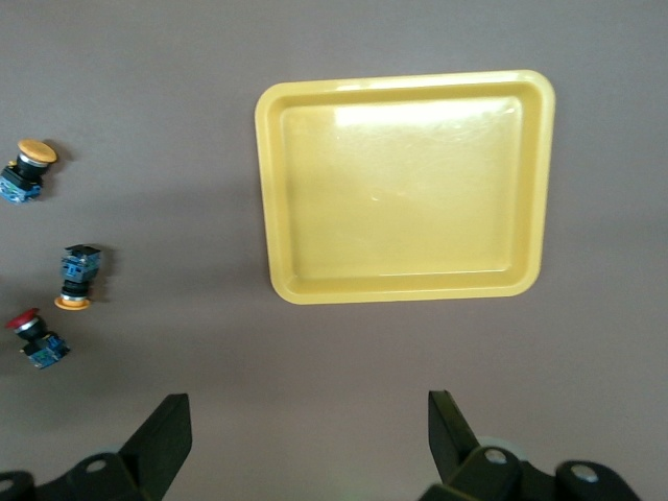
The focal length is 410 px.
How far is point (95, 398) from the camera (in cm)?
59.5
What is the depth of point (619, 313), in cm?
52.9
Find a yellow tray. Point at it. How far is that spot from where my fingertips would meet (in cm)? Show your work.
Where the fingertips would meet: pixel (309, 399), depth ≈ 16.4 cm
Yellow tray: pixel (267, 187), depth ≈ 47.9 cm
Forward = object depth - fingertip depth = 47.9 - 16.4 = 31.5 cm
Right of the fingertips ≈ -7.1 cm
Down from the fingertips ≈ -13.7 cm
Distance = sqrt(forward^2 + right^2 + down^2) = sqrt(31.5^2 + (-7.1)^2 + (-13.7)^2) = 35.1 cm
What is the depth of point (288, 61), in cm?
46.1
